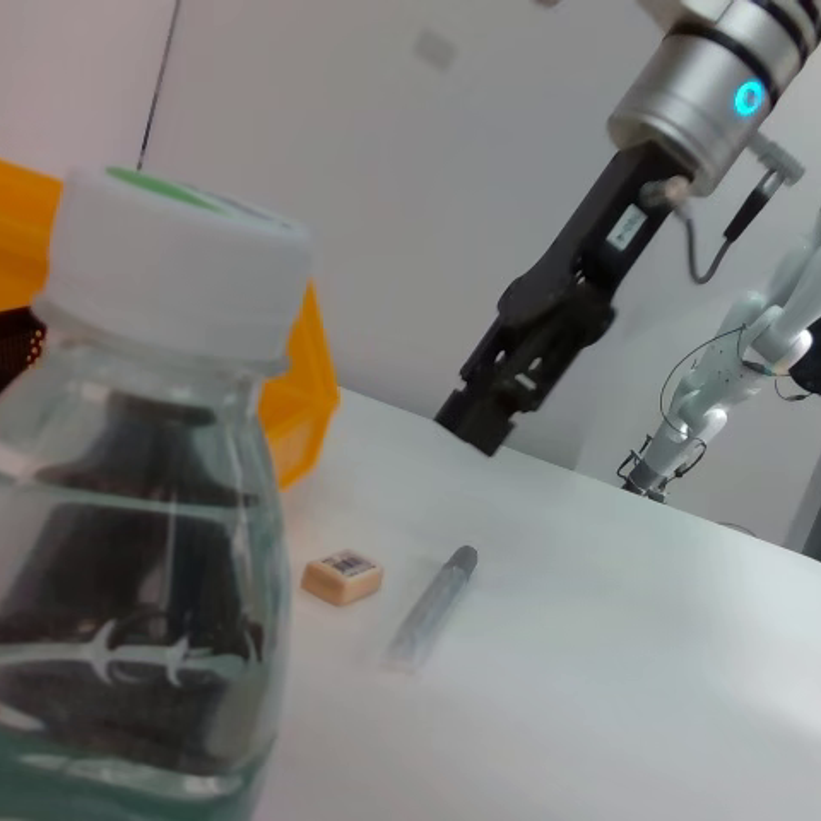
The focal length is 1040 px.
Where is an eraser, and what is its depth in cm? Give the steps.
Position in the image: (344, 577)
Endpoints: (307, 591), (376, 566)
Size in the image = sqrt((376 - 307)^2 + (591 - 566)^2) = 73 px
Actual size ≈ 3.3 cm
Distance = focal length * actual size / size in the image = 1040 * 3.3 / 73 = 47.0 cm
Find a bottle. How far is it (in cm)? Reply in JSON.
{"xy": [117, 573], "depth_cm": 12.8}
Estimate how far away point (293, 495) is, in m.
0.557
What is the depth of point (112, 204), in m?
0.123
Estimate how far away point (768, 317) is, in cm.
189.2
